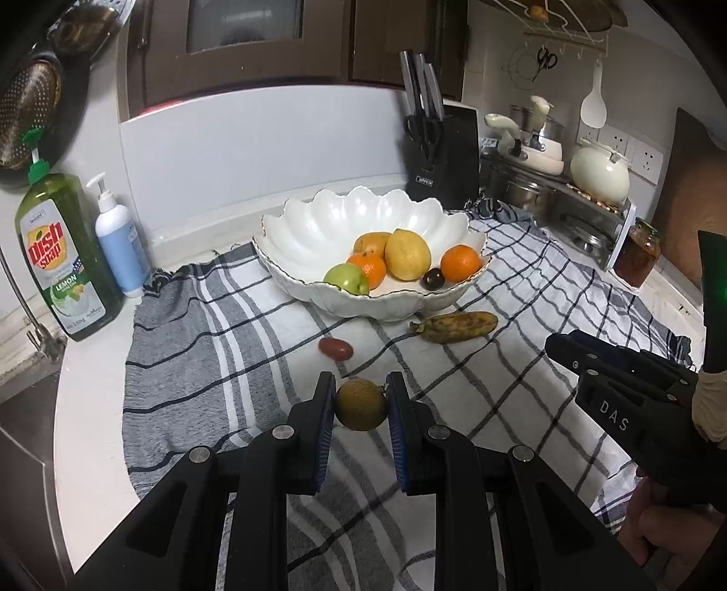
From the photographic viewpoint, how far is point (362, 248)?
1.128ft

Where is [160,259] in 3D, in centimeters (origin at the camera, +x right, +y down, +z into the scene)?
(-32.1, -8.0, 36.1)

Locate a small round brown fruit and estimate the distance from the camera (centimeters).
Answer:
[361, 405], 10.2 centimeters

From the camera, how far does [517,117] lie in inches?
18.10

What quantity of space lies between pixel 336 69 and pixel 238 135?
0.21m

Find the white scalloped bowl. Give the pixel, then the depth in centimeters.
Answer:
(318,227), 40.5 centimeters

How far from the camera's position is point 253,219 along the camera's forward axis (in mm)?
424

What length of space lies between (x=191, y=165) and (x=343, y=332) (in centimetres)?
33.8

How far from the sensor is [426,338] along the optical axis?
0.931 ft

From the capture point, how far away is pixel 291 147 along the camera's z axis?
398mm

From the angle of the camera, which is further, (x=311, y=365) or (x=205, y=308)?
(x=205, y=308)

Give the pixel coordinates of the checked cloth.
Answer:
(523,281)

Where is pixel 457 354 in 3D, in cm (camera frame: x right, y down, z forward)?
(9.8, 4.6, 26.8)

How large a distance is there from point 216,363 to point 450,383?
0.22m

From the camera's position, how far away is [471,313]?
0.28 metres

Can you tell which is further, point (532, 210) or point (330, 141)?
point (532, 210)

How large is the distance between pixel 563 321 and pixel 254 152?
522 mm

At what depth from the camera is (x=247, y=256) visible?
38.7 cm

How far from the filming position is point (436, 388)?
23.8cm

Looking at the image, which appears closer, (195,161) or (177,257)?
(195,161)
